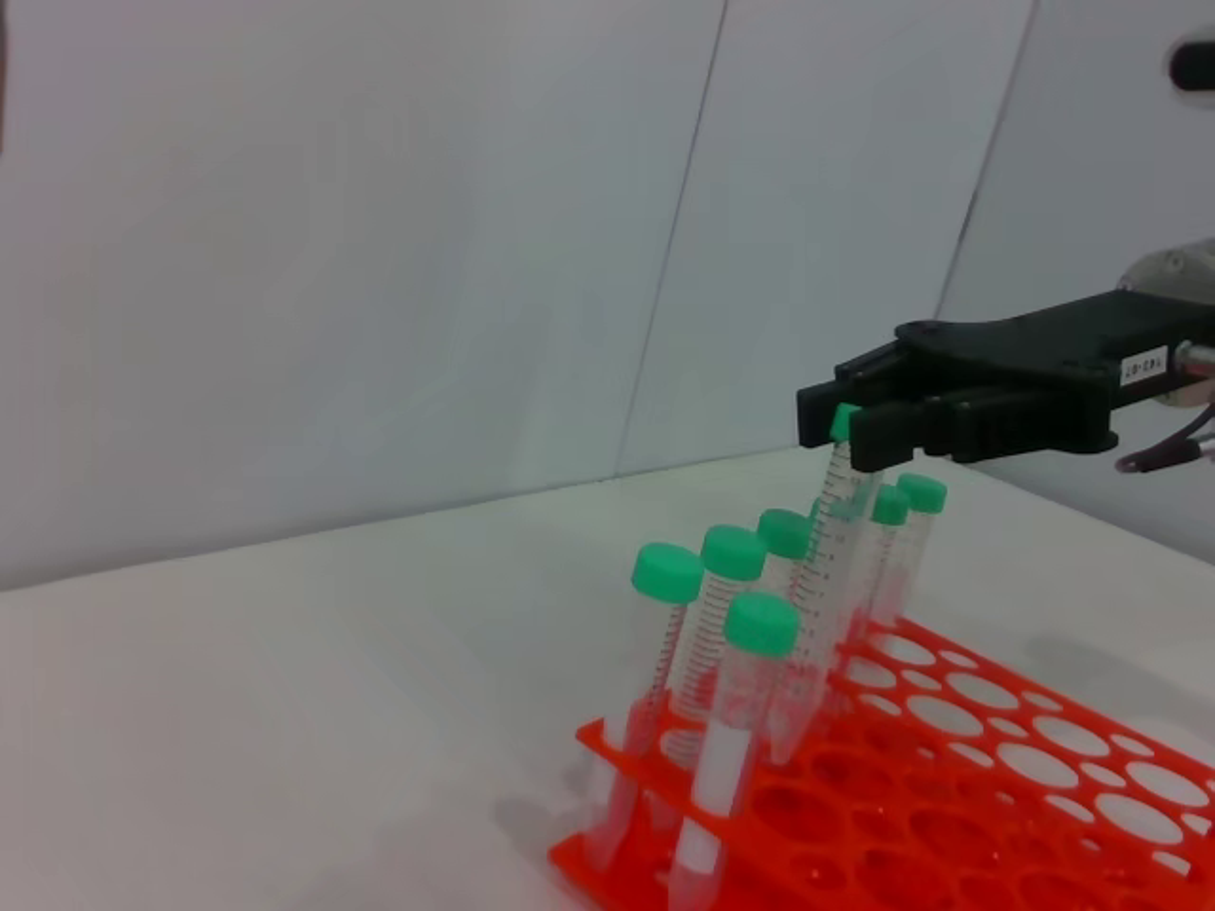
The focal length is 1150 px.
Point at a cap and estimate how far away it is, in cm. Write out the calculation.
Pixel: (669, 574)
Opposite edges: (634, 566), (701, 580)
Size in pixels = sqrt((701 - 634)^2 + (580 - 566)^2) = 68 px
True size: about 2.1 cm
Depth = focal length * true size / size in pixels = 1150 * 2.1 / 68 = 35.5 cm
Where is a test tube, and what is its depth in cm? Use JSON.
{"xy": [762, 627], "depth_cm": 32.5}
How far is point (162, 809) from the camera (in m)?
0.38
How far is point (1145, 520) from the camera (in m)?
0.93
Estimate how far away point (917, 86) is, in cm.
84.7
